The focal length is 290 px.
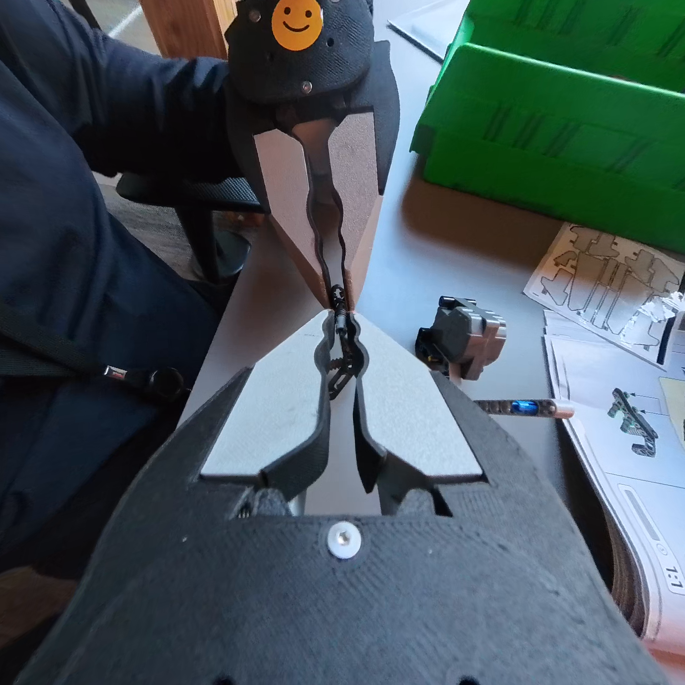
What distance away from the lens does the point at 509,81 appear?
185mm

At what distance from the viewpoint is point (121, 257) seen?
25.1 centimetres

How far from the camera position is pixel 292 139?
15.2 centimetres

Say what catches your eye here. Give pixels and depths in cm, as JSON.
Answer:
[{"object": "booklet", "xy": [611, 445], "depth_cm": 17.8}, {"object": "orange smiley sticker", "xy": [296, 24], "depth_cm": 14.1}, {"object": "motor block", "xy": [463, 344], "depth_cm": 16.3}]

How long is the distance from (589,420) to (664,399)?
2.43 inches

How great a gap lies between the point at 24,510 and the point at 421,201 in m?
0.373

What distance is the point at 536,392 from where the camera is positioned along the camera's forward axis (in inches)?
7.85

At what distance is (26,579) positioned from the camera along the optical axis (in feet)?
2.336

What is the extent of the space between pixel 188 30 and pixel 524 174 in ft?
2.956

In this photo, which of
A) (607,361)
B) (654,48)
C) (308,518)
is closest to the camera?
(308,518)

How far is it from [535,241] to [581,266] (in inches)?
1.63

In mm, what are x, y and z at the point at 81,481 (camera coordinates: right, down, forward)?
(-182, 97, 200)

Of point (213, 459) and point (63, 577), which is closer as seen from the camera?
point (213, 459)

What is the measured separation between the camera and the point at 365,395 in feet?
0.284

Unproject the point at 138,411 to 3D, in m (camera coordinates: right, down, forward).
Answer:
(-0.163, 0.055, 0.229)

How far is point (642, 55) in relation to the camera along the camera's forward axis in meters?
0.282

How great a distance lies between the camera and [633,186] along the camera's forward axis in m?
0.217

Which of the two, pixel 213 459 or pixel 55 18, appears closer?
pixel 213 459
